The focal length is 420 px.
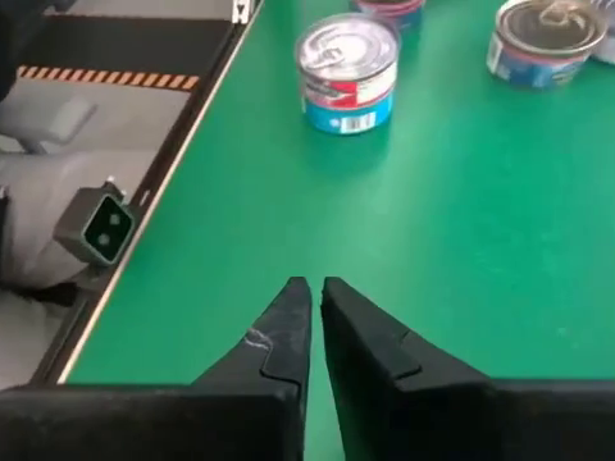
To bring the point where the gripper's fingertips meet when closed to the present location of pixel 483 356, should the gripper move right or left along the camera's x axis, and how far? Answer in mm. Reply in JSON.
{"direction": "right", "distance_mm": 106}

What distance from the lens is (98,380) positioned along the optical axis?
0.905ft

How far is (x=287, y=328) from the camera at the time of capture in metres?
0.075

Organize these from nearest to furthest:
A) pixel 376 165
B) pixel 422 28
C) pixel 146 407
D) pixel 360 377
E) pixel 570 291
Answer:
pixel 146 407 → pixel 360 377 → pixel 570 291 → pixel 376 165 → pixel 422 28

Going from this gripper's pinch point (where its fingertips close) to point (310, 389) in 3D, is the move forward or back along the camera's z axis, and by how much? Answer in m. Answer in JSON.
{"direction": "forward", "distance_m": 0.155}

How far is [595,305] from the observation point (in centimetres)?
27.9

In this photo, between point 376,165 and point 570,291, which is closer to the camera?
point 570,291

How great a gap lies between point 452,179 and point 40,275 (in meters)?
0.508

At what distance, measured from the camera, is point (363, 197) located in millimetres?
338

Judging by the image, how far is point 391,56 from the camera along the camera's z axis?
330mm

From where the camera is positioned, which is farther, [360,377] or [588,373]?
[588,373]

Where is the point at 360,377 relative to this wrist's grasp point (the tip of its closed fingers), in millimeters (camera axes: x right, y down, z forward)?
(5, 8, -36)

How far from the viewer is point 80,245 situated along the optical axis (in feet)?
0.918

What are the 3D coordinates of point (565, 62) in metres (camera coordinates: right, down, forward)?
(0.218, -0.143, 0.362)

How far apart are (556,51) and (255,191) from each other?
0.275 metres

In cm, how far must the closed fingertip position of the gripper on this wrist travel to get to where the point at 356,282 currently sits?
19.4

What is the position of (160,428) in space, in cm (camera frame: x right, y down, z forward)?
(-1.2, 1.6, 3.4)

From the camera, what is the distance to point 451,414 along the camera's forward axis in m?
0.044

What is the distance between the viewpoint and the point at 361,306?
0.086 meters

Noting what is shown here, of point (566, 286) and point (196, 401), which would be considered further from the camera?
point (566, 286)

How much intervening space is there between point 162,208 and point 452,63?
0.309 m

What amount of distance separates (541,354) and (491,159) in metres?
0.158

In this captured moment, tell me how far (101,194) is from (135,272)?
6.6cm

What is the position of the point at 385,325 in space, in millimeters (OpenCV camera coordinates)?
(14, 17, 77)

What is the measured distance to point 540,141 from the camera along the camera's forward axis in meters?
0.354

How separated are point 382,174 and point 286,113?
4.50 inches

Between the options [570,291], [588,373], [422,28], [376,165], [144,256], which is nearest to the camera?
[588,373]
